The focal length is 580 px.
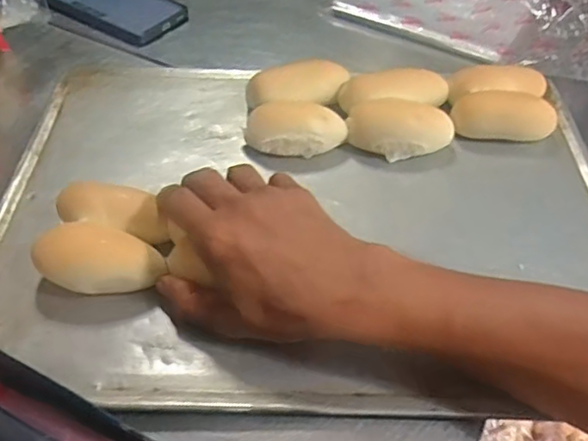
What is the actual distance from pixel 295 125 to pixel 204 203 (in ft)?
0.45

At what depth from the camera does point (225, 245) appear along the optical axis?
0.33 meters

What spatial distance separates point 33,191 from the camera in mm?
428

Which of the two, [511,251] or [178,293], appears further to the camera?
[511,251]

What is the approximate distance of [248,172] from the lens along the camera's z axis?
1.249ft

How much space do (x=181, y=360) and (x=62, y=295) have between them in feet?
0.30

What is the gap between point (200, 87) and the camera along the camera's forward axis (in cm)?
51.1

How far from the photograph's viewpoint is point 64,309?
14.43 inches

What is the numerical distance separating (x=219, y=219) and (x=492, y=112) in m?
0.25

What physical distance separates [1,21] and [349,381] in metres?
0.43

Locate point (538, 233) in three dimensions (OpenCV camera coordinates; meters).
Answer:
(0.179, 0.010, 0.425)

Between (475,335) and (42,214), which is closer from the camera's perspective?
(475,335)

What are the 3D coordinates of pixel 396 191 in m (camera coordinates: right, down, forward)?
(0.079, -0.022, 0.449)

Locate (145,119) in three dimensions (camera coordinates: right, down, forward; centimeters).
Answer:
(-12.6, -8.6, 48.8)

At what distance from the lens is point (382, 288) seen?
1.027 feet

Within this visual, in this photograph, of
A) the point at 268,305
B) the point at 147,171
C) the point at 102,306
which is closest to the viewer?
the point at 268,305

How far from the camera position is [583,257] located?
410mm

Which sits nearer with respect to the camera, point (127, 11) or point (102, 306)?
point (102, 306)

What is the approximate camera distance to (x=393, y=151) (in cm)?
46.2

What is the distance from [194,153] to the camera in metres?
0.47

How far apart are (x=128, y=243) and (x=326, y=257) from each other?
0.13 metres

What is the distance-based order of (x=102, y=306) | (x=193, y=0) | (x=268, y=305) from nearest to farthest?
(x=268, y=305) < (x=102, y=306) < (x=193, y=0)

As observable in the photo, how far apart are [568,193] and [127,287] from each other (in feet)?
1.10
